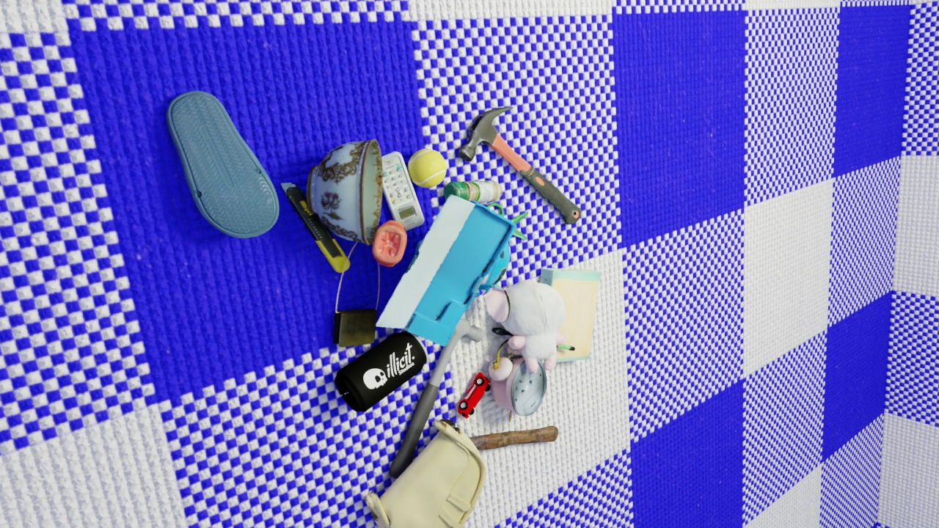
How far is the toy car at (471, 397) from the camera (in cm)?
129.5
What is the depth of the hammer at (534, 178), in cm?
130.1
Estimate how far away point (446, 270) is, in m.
1.068
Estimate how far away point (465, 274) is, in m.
1.146
